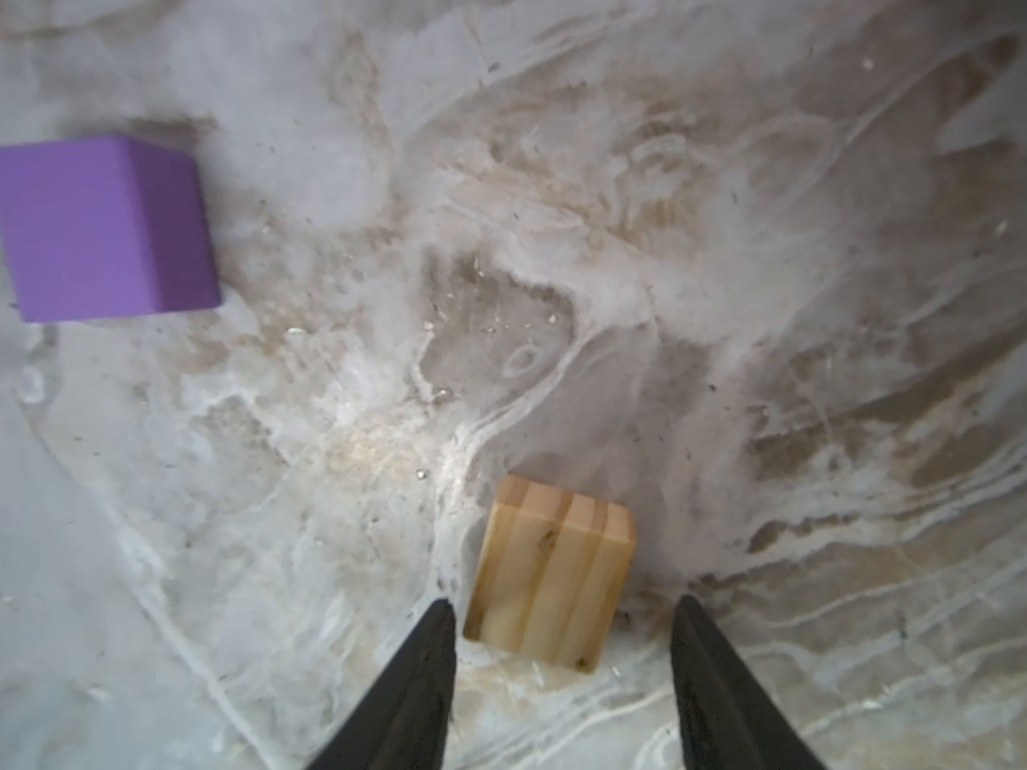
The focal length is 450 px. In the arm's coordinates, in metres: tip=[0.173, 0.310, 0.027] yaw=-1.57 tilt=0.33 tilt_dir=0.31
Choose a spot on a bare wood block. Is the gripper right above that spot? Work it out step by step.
Bare wood block: at (552, 569)
Where the gripper would land: (560, 623)
Offset right in the picture ~ -0.001 m
Offset up in the picture ~ 0.013 m
Picture right, in the arm's axes = (cos(yaw), sin(yaw)) = (cos(-1.57), sin(-1.57)) = (0.001, -1.000)
Picture up, in the arm's axes = (-sin(yaw), cos(yaw)) = (1.000, 0.001)
Move = offset right * picture right + offset up * picture up = -0.001 * (0.001, -1.000) + 0.013 * (1.000, 0.001) = (0.013, 0.001) m
New position = tip + move = (0.173, 0.310) + (0.013, 0.001) = (0.186, 0.311) m
Distance to move = sqrt(0.013**2 + 0.001**2) = 0.013 m
Lined up (within 0.02 m)? 0.013 < 0.02, so yes
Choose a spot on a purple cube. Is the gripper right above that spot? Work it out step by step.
Purple cube: at (100, 231)
Where the gripper would land: (560, 623)
Offset right in the picture ~ -0.083 m
Offset up in the picture ~ 0.075 m
Picture right, in the arm's axes = (cos(yaw), sin(yaw)) = (cos(-1.57), sin(-1.57)) = (0.001, -1.000)
Picture up, in the arm's axes = (-sin(yaw), cos(yaw)) = (1.000, 0.001)
Move = offset right * picture right + offset up * picture up = -0.083 * (0.001, -1.000) + 0.075 * (1.000, 0.001) = (0.075, 0.083) m
New position = tip + move = (0.173, 0.310) + (0.075, 0.083) = (0.248, 0.393) m
Distance to move = sqrt(0.075**2 + 0.083**2) = 0.112 m
Lined up (within 0.02 m)? 0.112 >= 0.02, so no
